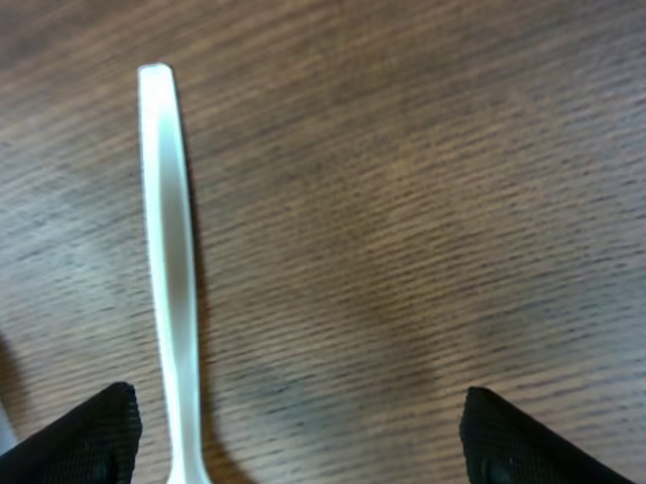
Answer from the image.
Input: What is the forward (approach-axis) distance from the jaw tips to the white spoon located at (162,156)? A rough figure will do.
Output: Along the tool axis, the white spoon located at (162,156) sits beyond the tool tip by 3cm.
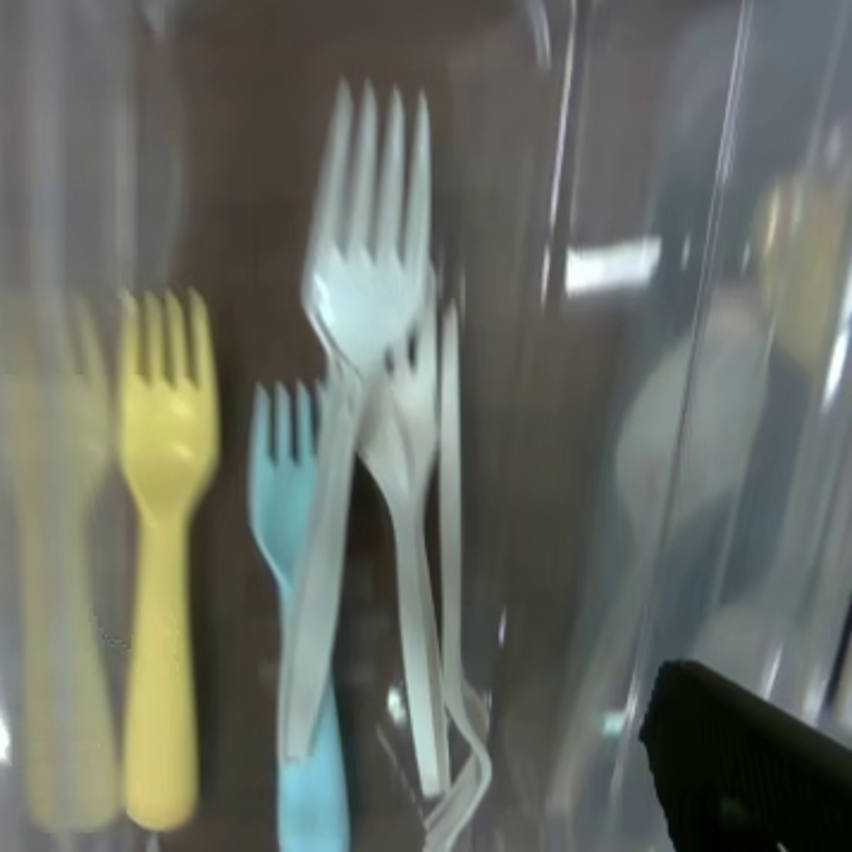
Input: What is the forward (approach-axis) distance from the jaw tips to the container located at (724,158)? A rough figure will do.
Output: Along the tool axis, the container located at (724,158) sits beyond the tool tip by 14cm.
